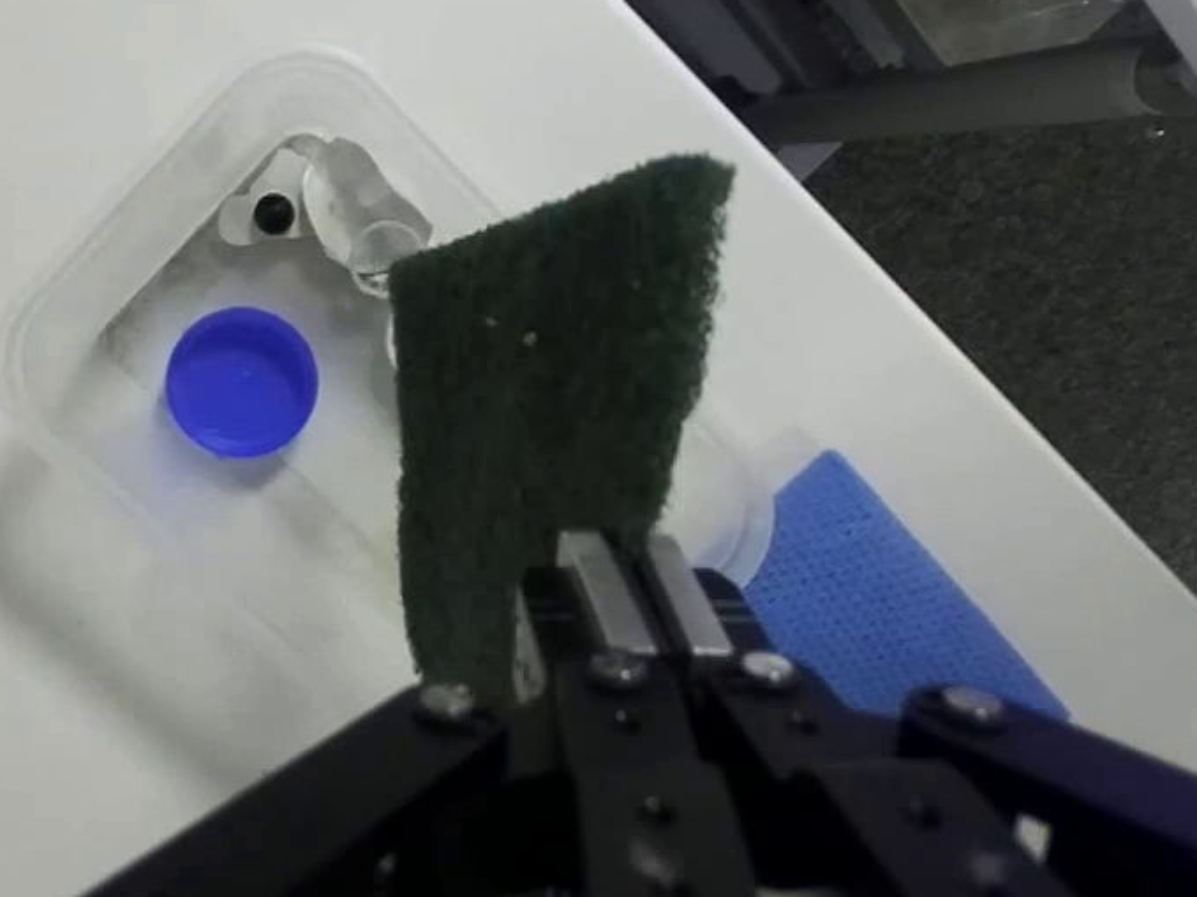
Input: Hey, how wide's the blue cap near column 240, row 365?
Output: About 1.5 inches.
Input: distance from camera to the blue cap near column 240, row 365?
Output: The blue cap near column 240, row 365 sits about 13.1 inches away.
